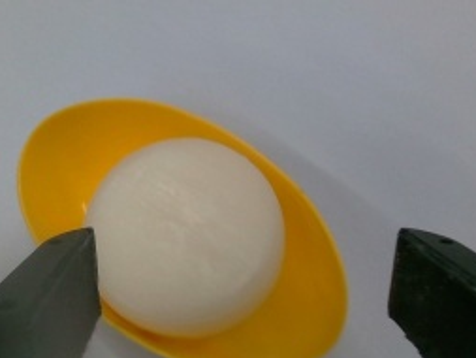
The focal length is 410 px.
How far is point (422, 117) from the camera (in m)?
0.200
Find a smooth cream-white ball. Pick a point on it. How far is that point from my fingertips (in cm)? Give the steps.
Where the fingertips would meet: pixel (240, 249), depth: about 11.2 cm
Smooth cream-white ball: pixel (185, 219), depth: about 12.5 cm
Forward = object depth - fingertip depth = 12.5 - 11.2 = 1.3 cm
Right of the fingertips: about -1.6 cm
Down from the fingertips: about -0.8 cm
Straight-line distance = sqrt(forward^2 + right^2 + down^2) = sqrt(1.3^2 + (-1.6)^2 + (-0.8)^2) = 2.2 cm
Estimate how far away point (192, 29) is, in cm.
23.4
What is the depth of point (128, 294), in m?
0.123
